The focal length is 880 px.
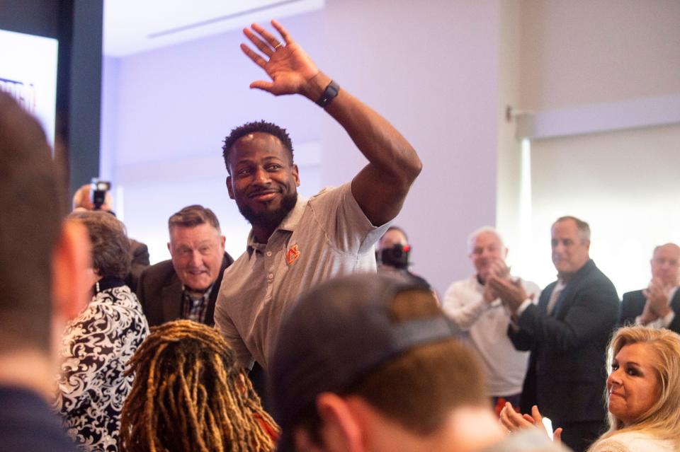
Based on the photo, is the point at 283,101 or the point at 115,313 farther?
the point at 283,101

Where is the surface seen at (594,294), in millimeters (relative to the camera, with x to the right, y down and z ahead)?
(1151, 311, 3965)

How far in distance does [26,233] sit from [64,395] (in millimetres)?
1857

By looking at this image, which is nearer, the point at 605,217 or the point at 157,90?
the point at 605,217

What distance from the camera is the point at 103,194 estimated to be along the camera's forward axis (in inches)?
164

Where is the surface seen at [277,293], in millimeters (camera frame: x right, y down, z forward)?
(-157, 168, 2195)

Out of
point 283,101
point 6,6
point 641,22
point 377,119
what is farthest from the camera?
point 283,101

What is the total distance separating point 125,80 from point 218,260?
6.75m

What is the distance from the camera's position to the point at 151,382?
4.69ft

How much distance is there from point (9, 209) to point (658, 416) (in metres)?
2.28

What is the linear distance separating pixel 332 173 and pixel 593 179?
217 cm

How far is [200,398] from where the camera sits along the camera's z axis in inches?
56.3

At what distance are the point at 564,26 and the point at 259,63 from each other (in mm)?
4924

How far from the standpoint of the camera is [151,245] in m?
9.41

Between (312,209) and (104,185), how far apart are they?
2215 millimetres

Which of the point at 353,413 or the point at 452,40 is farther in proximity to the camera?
the point at 452,40

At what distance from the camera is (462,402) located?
2.46 ft

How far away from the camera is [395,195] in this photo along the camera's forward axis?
1.97 metres

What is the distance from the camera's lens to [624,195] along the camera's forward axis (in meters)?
6.27

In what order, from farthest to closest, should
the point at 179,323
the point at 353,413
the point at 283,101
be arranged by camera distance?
the point at 283,101
the point at 179,323
the point at 353,413

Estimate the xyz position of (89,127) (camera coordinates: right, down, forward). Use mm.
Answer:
(-1110, -436, 3889)

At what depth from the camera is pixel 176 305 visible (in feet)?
11.8

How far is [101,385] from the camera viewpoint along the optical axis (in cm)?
241
